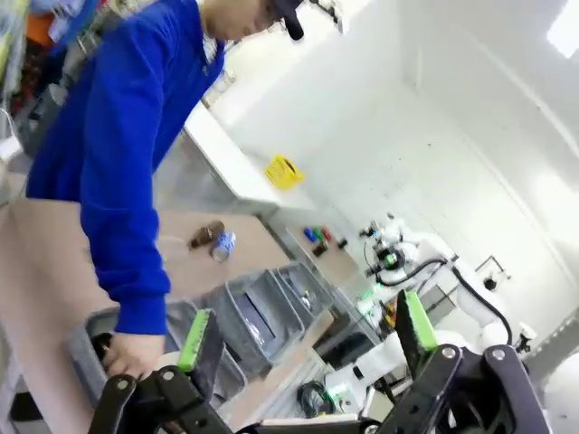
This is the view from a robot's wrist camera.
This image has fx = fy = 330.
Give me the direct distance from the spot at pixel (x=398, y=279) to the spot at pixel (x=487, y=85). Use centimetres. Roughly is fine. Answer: 225 cm
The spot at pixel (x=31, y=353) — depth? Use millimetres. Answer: 344 mm
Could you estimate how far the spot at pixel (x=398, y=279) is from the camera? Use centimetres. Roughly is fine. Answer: 108 cm
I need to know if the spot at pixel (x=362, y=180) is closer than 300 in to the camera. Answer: yes
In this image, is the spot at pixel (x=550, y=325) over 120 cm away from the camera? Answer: yes
